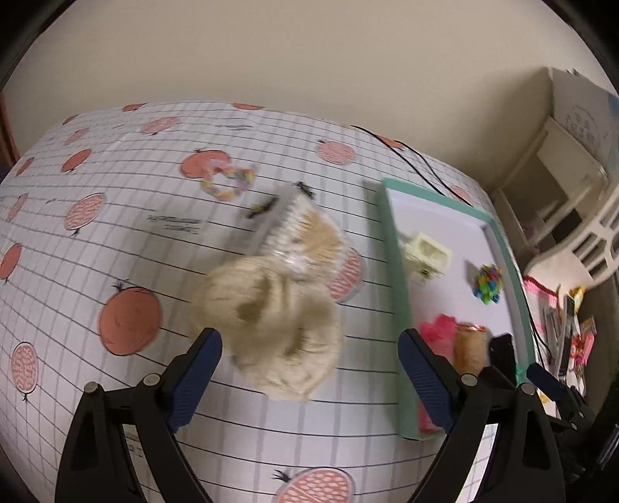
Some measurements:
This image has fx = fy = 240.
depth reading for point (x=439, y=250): 9 inches
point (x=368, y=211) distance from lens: 11 inches
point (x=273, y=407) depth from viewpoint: 6 inches
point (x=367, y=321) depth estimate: 8 inches
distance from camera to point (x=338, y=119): 17 inches
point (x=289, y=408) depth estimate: 6 inches
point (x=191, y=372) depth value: 3 inches
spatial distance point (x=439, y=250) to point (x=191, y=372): 10 inches
